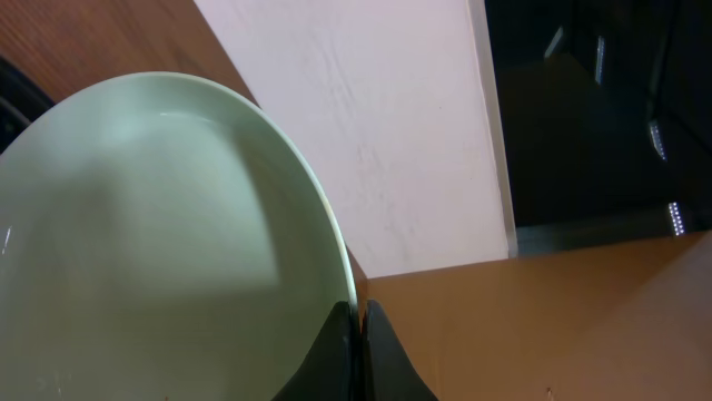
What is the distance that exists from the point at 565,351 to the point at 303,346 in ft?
2.348

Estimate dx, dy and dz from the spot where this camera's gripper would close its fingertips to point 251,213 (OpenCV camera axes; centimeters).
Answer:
(-3.9, -2.9, 4.7)

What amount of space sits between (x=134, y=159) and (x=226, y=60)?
1.572 feet

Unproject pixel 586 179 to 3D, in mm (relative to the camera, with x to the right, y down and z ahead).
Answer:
(638, -52, 977)

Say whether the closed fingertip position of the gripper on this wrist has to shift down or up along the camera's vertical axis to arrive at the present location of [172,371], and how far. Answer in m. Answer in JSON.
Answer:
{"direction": "down", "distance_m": 0.036}

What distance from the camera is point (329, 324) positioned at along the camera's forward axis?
0.078 metres

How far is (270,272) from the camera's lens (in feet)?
0.462

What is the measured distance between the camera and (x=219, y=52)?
557 millimetres

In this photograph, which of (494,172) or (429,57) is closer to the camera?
(429,57)

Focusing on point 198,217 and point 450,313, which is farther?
point 450,313

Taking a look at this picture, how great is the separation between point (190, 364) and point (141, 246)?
0.173 ft

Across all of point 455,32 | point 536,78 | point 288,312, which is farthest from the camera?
point 536,78

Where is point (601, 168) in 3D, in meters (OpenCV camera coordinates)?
(0.662, -0.080, 0.953)

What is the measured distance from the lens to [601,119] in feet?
2.861

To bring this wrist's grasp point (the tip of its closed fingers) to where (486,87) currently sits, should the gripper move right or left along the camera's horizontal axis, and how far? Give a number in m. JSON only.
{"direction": "right", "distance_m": 0.217}

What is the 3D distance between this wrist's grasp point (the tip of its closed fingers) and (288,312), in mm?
52

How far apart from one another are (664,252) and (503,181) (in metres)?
0.385

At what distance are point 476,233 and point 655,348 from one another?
0.364m

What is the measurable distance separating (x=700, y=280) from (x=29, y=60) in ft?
3.420

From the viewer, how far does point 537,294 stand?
0.771m

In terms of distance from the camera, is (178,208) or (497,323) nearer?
(178,208)

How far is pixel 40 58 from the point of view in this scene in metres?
0.304

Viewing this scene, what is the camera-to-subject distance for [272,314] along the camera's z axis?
0.465 feet

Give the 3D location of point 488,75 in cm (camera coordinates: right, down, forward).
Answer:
(21.5, -19.5, 56.7)

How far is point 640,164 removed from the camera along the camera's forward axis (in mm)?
943

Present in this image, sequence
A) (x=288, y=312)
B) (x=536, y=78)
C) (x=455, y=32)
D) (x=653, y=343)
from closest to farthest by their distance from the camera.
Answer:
(x=288, y=312), (x=455, y=32), (x=653, y=343), (x=536, y=78)

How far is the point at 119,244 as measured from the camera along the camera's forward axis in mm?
150
